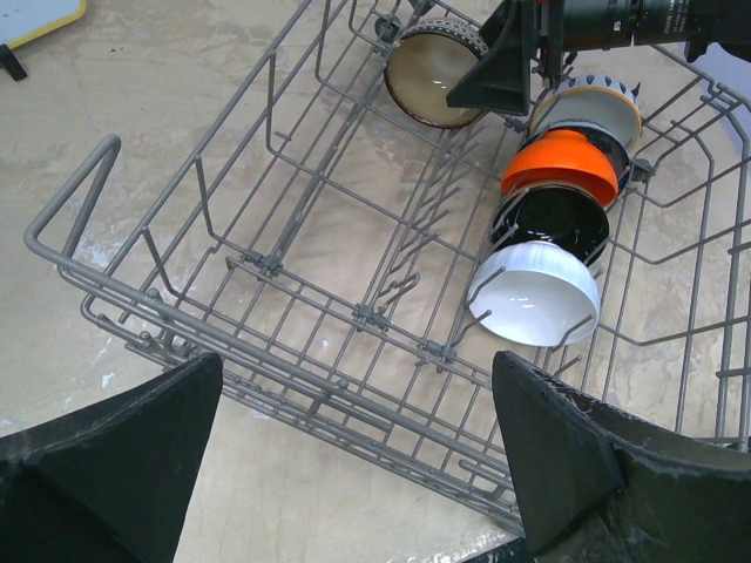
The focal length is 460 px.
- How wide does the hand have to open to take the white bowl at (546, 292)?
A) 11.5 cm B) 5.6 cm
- A
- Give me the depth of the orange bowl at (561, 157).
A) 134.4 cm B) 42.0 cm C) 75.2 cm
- B
